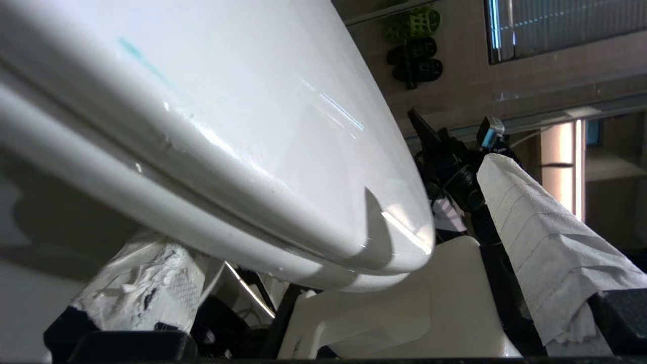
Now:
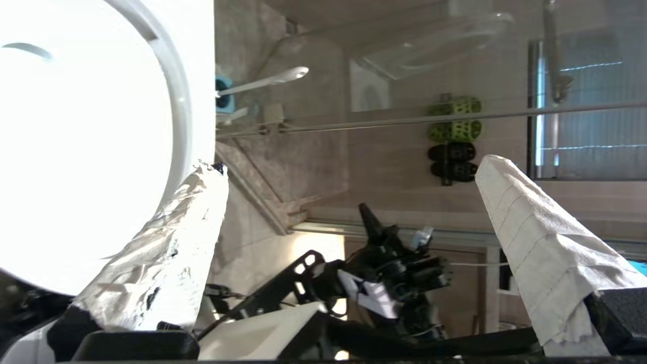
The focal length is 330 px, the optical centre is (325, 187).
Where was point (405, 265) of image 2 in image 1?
[472, 170]
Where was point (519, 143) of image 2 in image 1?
[478, 27]
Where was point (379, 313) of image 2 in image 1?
[452, 230]
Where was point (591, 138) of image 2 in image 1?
[545, 8]
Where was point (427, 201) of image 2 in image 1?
[394, 110]
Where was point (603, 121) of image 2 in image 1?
out of view
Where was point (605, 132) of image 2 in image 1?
out of view
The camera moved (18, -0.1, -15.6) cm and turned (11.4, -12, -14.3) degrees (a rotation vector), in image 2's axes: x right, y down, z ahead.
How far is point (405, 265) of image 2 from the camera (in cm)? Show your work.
Same point in image 1: (472, 170)
Lens distortion: small
Without the rotation = (472, 170) rotated by (-11.4, 12, 14.3) degrees = (560, 290)
Shift in x = 560 − 405 = 155 px
Pixels from centre = 560 − 325 = 235 px
Depth = (focal length × move right − pixels from centre × move ahead) ÷ shift = (330 × 18 − 235 × (-15.6)) ÷ 155 = (5940 − (-3666)) ÷ 155 = 9606 ÷ 155 = 62.0 cm
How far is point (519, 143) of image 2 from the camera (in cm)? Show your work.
Same point in image 1: (478, 27)
Lens distortion: small
Without the rotation = (478, 27) rotated by (-11.4, 12, 14.3) degrees = (589, 139)
Shift in x = 589 − 519 = 70 px
Pixels from centre = 589 − 325 = 264 px
Depth = (focal length × move right − pixels from centre × move ahead) ÷ shift = (330 × 18 − 264 × (-15.6)) ÷ 70 = (5940 − (-4118.4)) ÷ 70 = 10058.4 ÷ 70 = 143.7 cm
